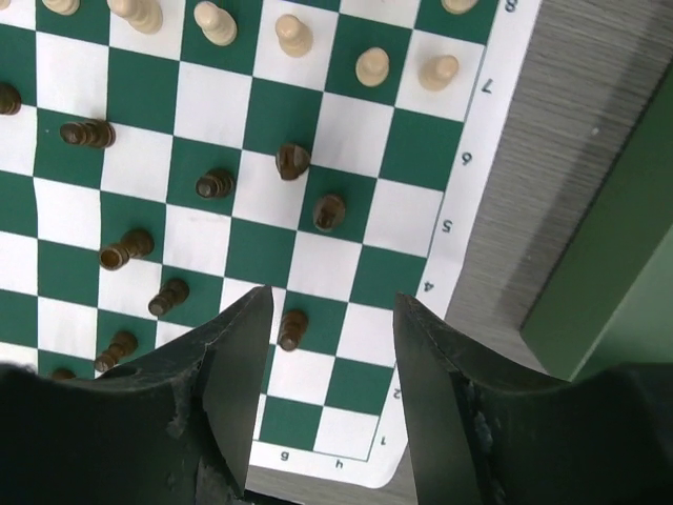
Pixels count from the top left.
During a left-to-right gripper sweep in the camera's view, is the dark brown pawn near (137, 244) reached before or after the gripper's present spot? before
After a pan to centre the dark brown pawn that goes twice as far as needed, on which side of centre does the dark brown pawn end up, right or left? right
